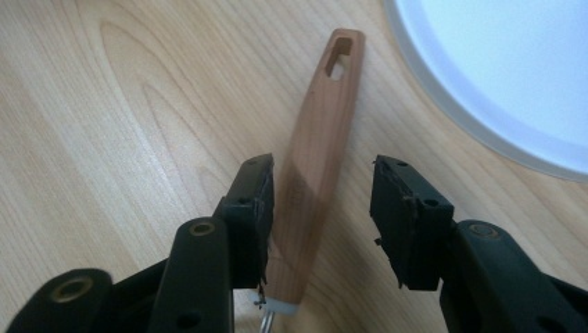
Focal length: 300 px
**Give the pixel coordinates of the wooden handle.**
(314,139)

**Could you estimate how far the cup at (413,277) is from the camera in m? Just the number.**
no cup in view

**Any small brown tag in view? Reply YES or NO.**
NO

